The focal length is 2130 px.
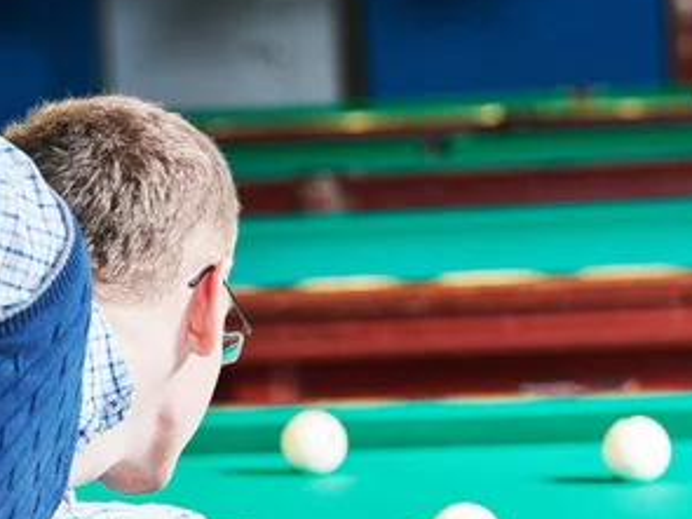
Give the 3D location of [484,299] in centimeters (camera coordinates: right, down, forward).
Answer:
(25, 7, 392)

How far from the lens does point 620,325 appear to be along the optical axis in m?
3.92

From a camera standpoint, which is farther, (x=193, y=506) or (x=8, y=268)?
(x=193, y=506)

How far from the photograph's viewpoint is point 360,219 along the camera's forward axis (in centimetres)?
454

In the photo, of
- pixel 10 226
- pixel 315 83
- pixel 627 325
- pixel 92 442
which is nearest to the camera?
pixel 10 226

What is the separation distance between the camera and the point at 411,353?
3955 millimetres

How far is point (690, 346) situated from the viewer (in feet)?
13.0

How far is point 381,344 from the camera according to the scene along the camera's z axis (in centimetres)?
395

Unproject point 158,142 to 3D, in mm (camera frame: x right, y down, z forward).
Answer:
(-142, -89, 1610)

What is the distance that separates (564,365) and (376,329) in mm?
365

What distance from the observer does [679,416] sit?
115 inches

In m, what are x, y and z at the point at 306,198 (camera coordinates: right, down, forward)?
(-0.11, -0.16, 5.74)

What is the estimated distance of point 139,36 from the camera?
1137 centimetres

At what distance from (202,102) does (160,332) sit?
9.70 metres

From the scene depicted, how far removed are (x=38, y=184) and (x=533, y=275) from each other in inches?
107

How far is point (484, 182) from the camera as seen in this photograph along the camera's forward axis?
19.0 feet

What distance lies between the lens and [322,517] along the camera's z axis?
8.15ft

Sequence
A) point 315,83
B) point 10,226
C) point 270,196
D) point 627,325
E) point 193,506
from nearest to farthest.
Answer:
point 10,226 → point 193,506 → point 627,325 → point 270,196 → point 315,83

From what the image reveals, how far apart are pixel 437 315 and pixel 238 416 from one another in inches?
36.5

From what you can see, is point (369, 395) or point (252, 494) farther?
point (369, 395)

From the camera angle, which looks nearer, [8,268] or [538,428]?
[8,268]

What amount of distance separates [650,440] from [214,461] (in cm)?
64

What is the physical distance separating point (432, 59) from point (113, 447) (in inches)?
374
